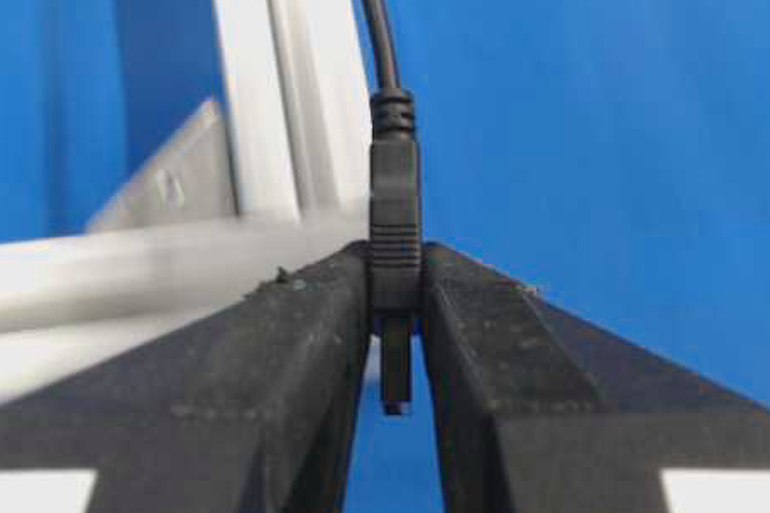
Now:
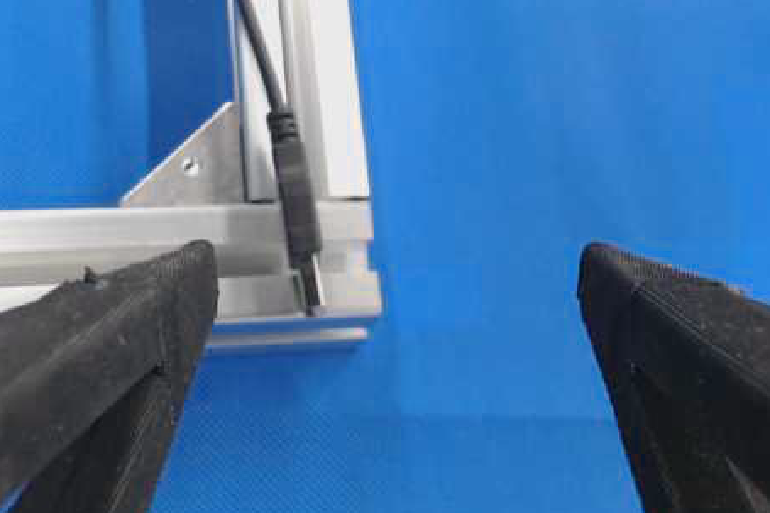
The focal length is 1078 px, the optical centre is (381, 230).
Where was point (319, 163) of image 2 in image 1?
[326, 179]
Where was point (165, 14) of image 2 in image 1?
[140, 18]
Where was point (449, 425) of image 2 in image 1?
hidden
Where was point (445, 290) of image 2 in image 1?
hidden
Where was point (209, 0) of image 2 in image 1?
[191, 0]
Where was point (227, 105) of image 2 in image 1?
[210, 114]
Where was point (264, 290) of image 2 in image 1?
hidden
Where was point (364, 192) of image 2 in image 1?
hidden
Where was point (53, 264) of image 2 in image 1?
[2, 315]
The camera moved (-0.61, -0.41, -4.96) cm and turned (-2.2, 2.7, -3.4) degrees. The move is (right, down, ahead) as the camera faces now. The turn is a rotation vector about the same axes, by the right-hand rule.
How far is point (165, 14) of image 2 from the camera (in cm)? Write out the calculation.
Match in image 1: (140, 18)
Lens distortion: small
With the camera's turn undone = (140, 18) rotated by (2.2, -2.7, 3.4) degrees = (98, -44)
Shift in x = 98 - 165 = -67 px
Pixels from centre = 98 - 381 = -283 px
Depth = (focal length * move right - pixels from centre * move ahead) / shift = (1078 * (-0.61) - (-283) * (-4.96)) / (-67) = (-657.58 - 1403.68) / (-67) = -2061.26 / (-67) = 30.8 cm
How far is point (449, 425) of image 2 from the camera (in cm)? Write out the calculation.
Match in image 1: hidden, so can't triangulate
Depth by eye: about 28.6 cm
